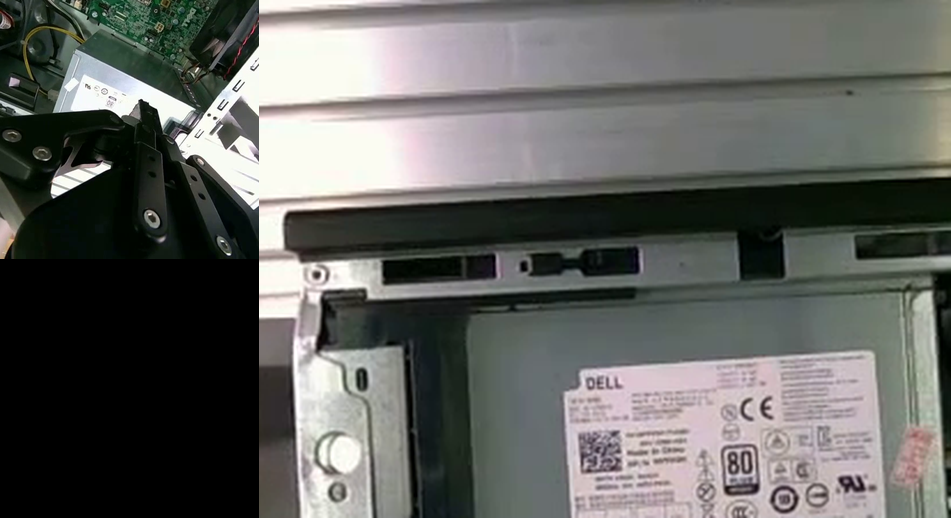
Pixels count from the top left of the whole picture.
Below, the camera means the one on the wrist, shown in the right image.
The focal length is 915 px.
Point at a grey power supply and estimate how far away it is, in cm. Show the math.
Location: (680, 454)
Opposite edges: (474, 468), (898, 442)
Size in pixels = sqrt((898 - 474)**2 + (468 - 442)**2) = 425 px
Actual size ~ 10.4 cm
Depth = focal length * actual size / size in pixels = 915 * 10.4 / 425 = 22.4 cm
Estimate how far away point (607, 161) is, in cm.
38.4
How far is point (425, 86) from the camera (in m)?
0.383
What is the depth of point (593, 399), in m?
0.224
